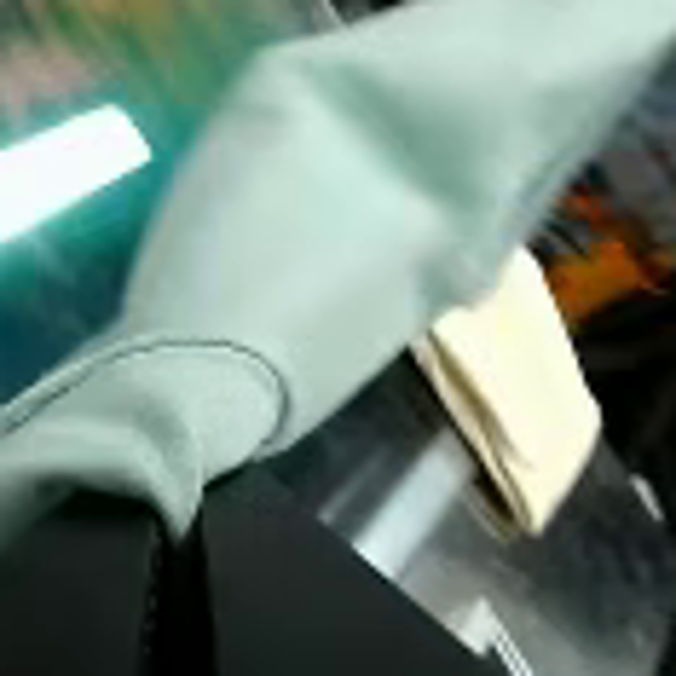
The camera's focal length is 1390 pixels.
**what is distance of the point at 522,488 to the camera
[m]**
The point at 522,488 sits about 1.09 metres away.

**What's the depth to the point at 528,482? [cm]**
Looks like 110 centimetres.

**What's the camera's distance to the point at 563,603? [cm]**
Looks like 111 centimetres.

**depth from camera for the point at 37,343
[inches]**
I'd say 30 inches.

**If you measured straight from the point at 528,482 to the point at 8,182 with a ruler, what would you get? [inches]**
It comes to 19 inches.

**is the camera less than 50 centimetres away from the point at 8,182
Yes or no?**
No

